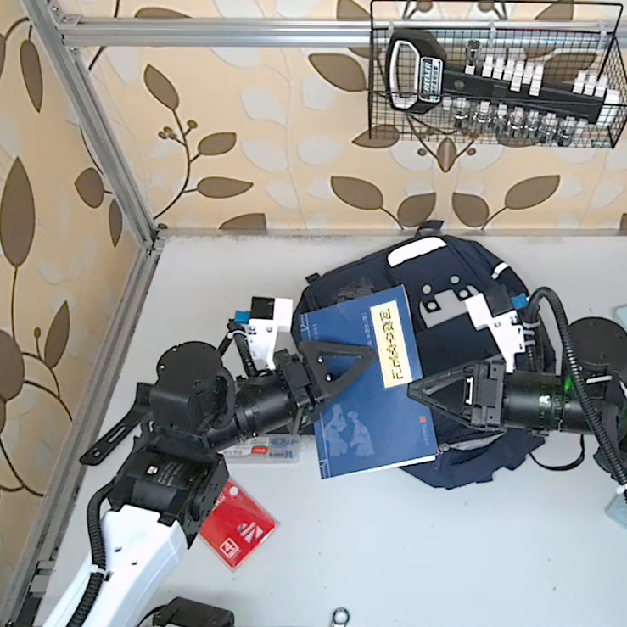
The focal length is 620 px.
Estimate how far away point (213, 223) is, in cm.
126.7
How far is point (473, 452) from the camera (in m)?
0.88
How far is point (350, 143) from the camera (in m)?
1.11
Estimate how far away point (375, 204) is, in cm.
122.0
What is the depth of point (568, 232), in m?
1.25
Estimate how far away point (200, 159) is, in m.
1.14
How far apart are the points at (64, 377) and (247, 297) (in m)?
0.48
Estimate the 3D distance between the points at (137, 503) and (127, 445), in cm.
47.7
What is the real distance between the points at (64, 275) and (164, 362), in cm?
55.7
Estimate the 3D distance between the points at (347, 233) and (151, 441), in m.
0.71
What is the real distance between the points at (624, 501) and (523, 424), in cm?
11.5
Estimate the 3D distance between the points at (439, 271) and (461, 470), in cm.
36.4
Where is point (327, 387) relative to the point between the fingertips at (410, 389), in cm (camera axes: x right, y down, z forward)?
-8.2, -0.8, -3.6
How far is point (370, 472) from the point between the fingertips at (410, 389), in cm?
9.4
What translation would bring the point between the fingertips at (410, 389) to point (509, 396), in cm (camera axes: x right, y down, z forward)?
9.6, -0.1, -5.1
